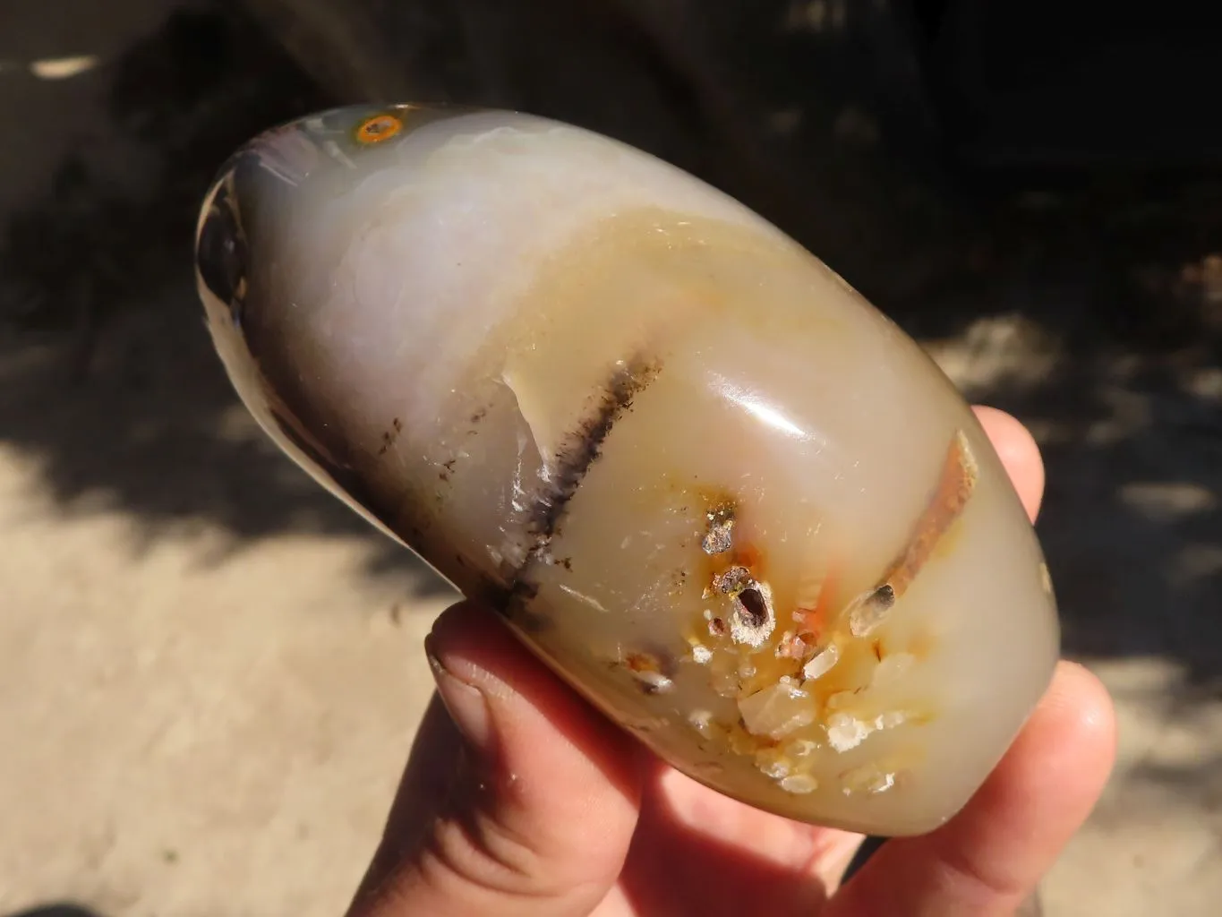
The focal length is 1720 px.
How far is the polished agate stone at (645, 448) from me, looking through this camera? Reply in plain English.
Around 17.9 cm.
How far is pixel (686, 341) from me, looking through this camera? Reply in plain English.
Around 18.0 cm.
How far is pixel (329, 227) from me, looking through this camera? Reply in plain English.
Around 18.2 cm.
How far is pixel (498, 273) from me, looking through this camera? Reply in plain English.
Around 17.9 cm.
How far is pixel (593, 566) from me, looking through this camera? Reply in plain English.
Around 18.2 cm.
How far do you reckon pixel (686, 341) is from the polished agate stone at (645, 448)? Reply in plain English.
Straight line: 1.2 cm.
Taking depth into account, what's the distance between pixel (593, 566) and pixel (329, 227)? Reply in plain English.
Around 4.6 cm, point to point.
